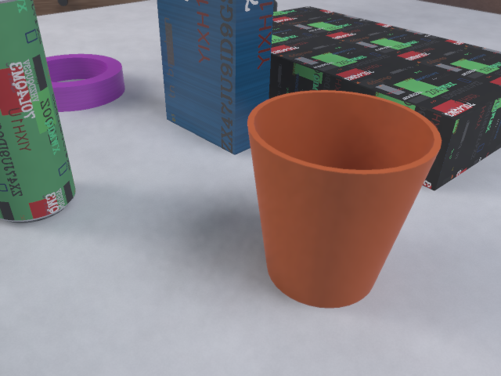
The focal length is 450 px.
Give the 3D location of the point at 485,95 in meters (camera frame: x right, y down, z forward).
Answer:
(0.173, -0.068, 0.328)

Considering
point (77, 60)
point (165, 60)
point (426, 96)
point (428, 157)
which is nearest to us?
point (428, 157)

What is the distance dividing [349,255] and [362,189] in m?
0.040

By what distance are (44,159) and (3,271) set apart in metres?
0.067

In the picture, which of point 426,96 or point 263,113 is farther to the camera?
point 426,96

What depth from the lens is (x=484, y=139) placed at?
0.345 meters

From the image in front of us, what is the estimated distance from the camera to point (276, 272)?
23.1cm

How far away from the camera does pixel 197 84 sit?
0.359m

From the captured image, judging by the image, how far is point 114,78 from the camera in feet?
1.447

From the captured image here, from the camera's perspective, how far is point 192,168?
34.1cm

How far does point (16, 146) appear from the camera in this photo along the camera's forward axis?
0.817 ft

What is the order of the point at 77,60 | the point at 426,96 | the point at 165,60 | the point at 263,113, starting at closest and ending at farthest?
the point at 263,113
the point at 426,96
the point at 165,60
the point at 77,60

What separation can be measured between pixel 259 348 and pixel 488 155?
27.0 centimetres

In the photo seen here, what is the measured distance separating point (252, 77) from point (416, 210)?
15.2 centimetres

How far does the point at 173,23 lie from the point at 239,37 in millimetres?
71

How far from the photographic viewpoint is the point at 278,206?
19.8 cm

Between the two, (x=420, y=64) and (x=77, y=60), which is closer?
(x=420, y=64)

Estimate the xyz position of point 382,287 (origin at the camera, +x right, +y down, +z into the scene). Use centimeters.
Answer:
(7.1, 5.4, 24.1)

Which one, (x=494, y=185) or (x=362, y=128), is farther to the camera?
(x=494, y=185)

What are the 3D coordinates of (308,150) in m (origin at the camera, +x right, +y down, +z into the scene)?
(0.032, -0.021, 0.252)

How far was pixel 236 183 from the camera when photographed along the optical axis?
1.065ft

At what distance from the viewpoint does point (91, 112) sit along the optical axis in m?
0.423

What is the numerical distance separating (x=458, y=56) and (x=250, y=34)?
0.211m
